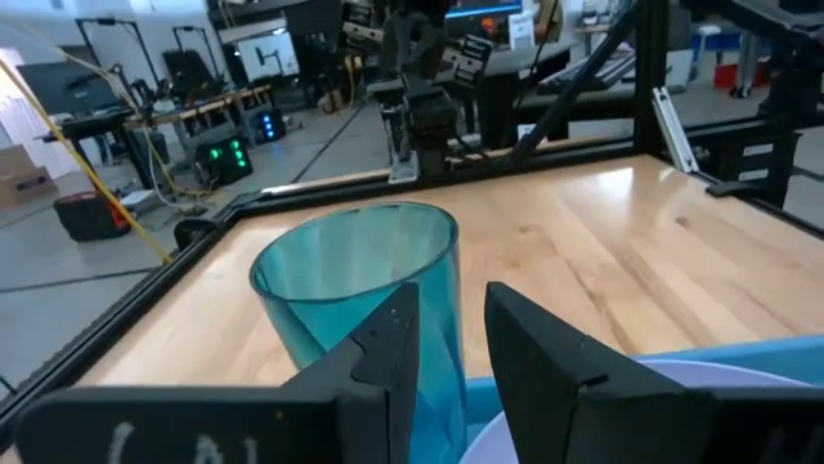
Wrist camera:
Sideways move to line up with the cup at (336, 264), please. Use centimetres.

Roughly 5.1 centimetres to the left.

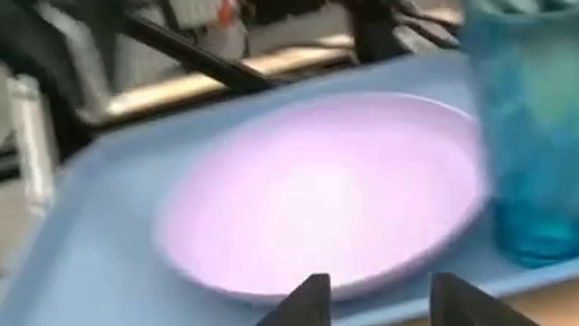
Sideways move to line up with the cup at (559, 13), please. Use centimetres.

Roughly 8.1 centimetres to the right.

